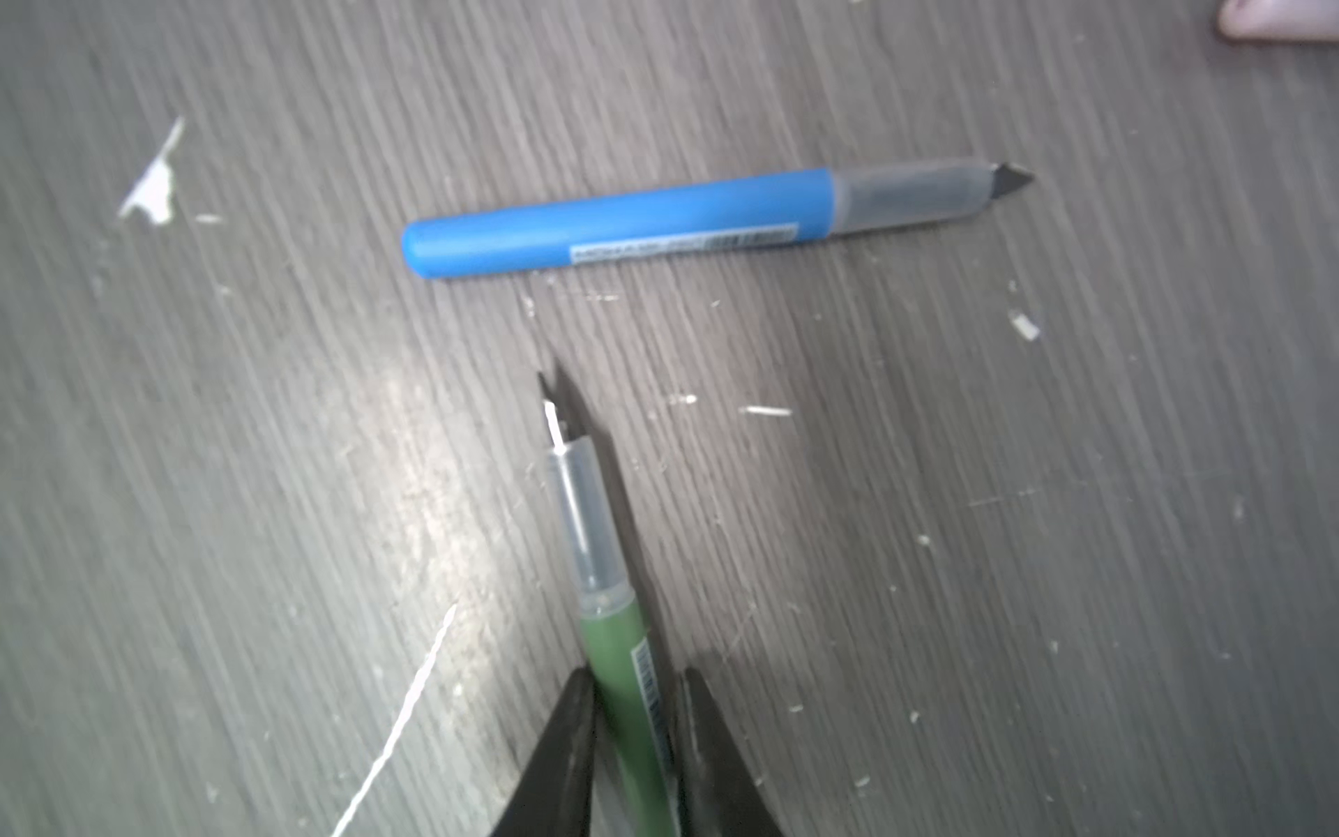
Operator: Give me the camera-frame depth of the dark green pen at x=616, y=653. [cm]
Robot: roughly 8.9cm
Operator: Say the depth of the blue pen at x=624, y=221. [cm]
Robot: roughly 8.6cm
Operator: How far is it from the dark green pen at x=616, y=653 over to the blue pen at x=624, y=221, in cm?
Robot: roughly 7.6cm
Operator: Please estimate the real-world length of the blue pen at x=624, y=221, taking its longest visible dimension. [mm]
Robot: roughly 124mm
